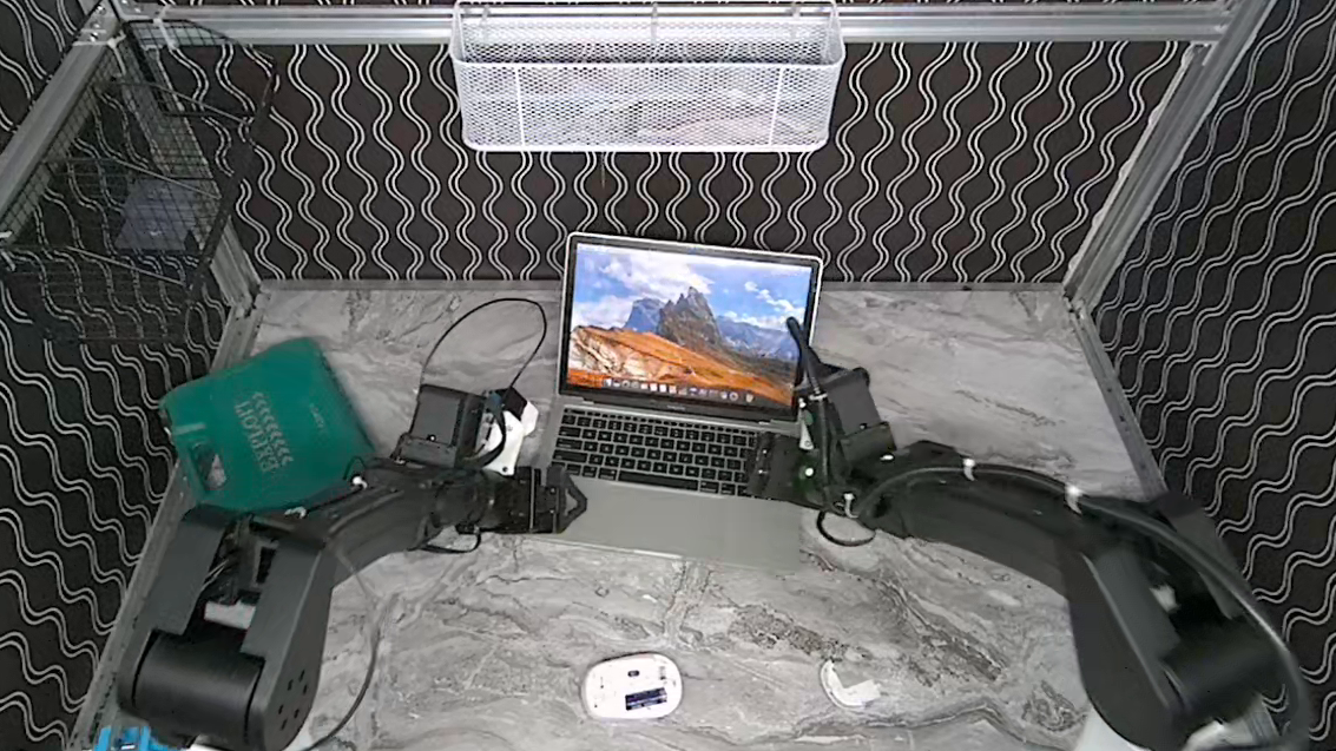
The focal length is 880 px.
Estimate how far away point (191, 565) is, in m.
0.505
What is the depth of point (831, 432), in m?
0.779
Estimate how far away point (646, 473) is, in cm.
102.4
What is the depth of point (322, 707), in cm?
86.9
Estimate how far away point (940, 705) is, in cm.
87.1
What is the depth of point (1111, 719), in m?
0.527
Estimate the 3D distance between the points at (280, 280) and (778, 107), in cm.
75.7
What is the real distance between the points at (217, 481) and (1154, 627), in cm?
90.5
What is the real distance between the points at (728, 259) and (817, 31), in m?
0.265
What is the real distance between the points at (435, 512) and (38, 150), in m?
0.490
